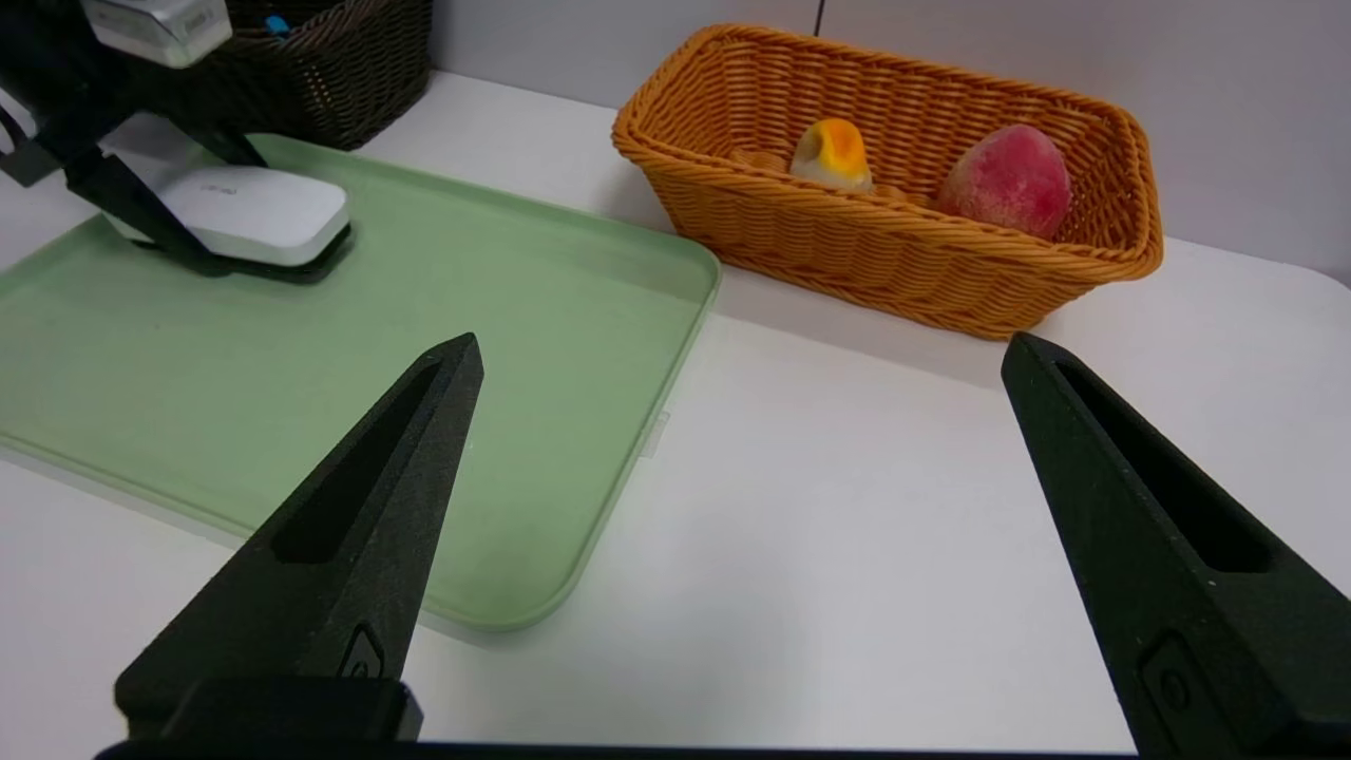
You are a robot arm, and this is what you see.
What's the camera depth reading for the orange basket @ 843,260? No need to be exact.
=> Roughly 396 millimeters
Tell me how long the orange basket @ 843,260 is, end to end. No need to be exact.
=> Roughly 290 millimeters
